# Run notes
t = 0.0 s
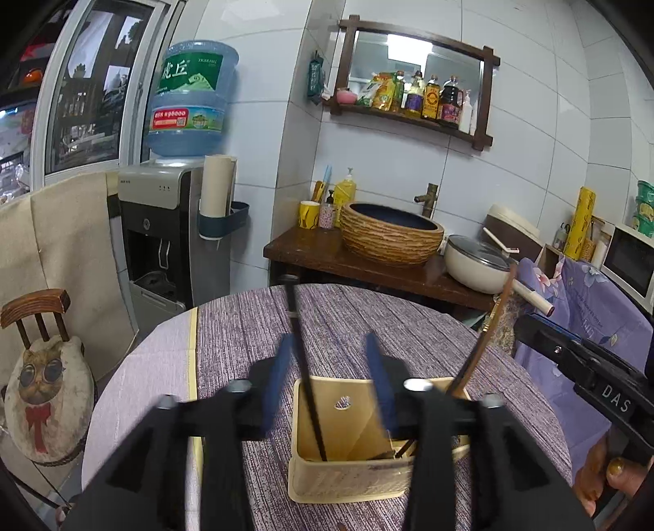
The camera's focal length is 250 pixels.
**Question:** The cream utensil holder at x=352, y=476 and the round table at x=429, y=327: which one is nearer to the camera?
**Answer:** the cream utensil holder

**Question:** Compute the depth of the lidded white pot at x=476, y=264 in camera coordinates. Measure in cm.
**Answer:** around 66.2 cm

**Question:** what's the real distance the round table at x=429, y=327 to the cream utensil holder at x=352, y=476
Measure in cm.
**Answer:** around 44.2 cm

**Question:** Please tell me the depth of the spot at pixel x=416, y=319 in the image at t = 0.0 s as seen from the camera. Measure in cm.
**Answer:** around 53.8 cm

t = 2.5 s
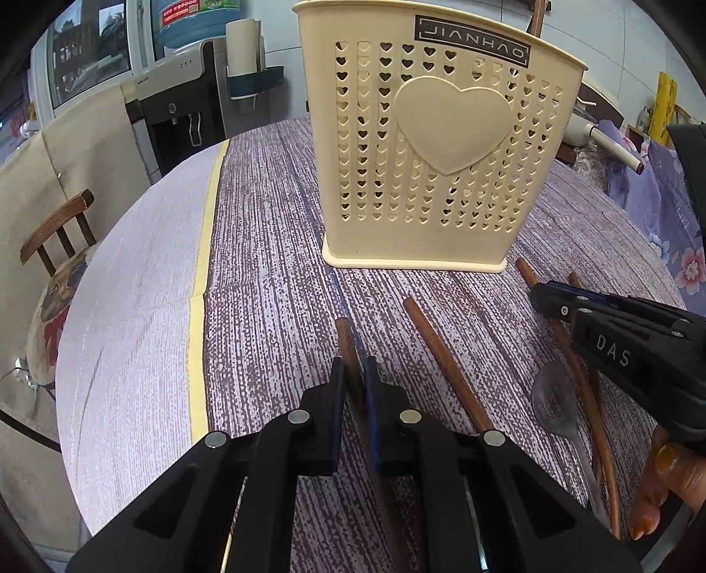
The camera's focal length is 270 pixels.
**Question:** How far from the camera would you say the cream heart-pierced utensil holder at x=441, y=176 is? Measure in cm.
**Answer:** around 12.1 cm

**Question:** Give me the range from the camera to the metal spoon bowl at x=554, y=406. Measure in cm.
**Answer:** around 10.9 cm

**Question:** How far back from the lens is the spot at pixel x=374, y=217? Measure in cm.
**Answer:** around 14.6 cm

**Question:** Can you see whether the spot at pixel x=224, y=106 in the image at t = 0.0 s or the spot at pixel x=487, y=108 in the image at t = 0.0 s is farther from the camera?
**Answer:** the spot at pixel x=487, y=108 in the image at t = 0.0 s

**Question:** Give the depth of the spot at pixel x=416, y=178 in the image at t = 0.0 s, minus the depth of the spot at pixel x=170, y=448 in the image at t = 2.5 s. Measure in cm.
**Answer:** 91.0 cm

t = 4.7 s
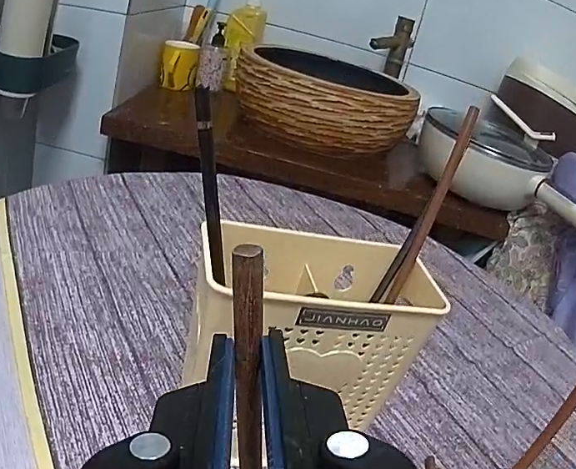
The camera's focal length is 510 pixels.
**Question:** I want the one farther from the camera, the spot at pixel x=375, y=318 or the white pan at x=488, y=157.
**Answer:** the white pan at x=488, y=157

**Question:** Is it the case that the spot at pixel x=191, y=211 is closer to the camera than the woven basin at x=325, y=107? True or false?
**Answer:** true

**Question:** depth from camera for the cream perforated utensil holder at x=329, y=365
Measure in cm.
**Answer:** around 28.4 cm

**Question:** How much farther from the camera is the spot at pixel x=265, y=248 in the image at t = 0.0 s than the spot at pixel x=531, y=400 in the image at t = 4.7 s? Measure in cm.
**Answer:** 31.9 cm

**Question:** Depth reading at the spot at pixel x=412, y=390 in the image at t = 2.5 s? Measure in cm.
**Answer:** around 12.2 cm

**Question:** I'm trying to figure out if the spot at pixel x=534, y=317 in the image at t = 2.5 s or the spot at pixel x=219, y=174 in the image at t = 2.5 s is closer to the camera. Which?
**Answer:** the spot at pixel x=534, y=317 in the image at t = 2.5 s

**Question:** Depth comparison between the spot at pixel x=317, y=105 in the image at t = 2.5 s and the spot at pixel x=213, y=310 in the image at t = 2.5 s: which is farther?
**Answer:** the spot at pixel x=213, y=310 in the image at t = 2.5 s

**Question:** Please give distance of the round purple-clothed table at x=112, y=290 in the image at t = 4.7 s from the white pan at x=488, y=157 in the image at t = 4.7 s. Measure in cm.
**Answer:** around 68.0 cm

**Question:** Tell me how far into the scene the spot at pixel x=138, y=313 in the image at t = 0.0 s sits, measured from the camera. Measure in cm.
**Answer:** around 75.1 cm

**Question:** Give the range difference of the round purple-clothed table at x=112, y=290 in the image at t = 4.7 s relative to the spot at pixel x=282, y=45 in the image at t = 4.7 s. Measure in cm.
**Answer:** around -76.9 cm

